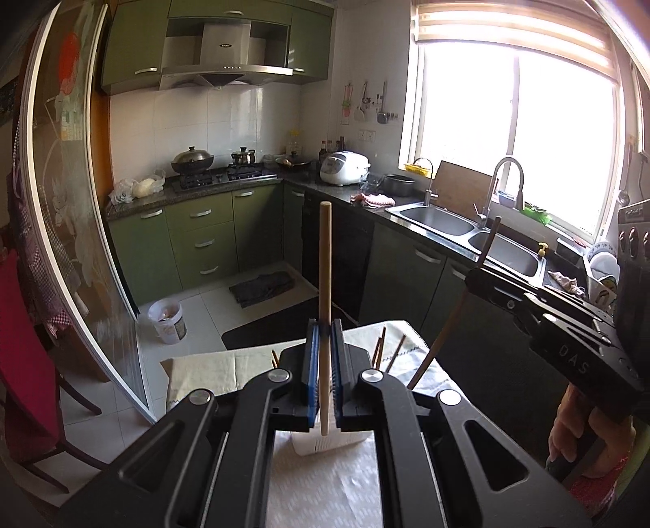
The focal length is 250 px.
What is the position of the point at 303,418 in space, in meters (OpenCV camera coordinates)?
(-0.006, 0.045, 0.065)

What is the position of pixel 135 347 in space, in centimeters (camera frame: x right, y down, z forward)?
(-112.8, 48.6, 113.5)

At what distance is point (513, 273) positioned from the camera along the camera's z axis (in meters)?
0.73

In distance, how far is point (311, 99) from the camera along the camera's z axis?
6.216 feet

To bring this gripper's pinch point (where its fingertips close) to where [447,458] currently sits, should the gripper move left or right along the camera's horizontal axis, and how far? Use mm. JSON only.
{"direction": "right", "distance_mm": 34}

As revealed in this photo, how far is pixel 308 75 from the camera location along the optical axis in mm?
1557

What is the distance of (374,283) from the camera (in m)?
1.29

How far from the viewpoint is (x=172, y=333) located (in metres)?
1.29

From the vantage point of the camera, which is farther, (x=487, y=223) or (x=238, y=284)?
(x=238, y=284)

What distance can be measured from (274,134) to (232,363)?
2.11 metres

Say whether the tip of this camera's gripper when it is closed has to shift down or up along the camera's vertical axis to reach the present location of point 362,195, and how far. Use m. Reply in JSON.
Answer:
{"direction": "up", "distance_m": 0.379}

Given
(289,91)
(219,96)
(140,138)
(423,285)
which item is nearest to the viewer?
(423,285)

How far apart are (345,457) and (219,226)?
1.59 metres

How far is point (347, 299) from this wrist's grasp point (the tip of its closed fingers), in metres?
1.43

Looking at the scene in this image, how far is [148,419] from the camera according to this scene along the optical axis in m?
0.79

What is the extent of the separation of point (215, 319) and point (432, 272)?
1355 millimetres

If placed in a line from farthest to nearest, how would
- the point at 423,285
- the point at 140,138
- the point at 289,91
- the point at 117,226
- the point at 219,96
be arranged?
the point at 289,91, the point at 219,96, the point at 140,138, the point at 117,226, the point at 423,285

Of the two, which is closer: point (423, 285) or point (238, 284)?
point (423, 285)

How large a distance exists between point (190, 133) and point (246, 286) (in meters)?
1.33

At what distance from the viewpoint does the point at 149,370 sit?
3.646 feet

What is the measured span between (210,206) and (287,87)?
137.5 cm

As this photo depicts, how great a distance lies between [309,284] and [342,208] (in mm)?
789

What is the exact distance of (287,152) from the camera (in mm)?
2095

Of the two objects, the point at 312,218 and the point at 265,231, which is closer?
the point at 312,218

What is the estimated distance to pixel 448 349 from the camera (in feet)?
3.28

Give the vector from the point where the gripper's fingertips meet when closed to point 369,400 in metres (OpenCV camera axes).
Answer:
(0.015, 0.007, -0.061)

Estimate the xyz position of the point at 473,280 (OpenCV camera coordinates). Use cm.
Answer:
(10.0, 0.9, 14.4)
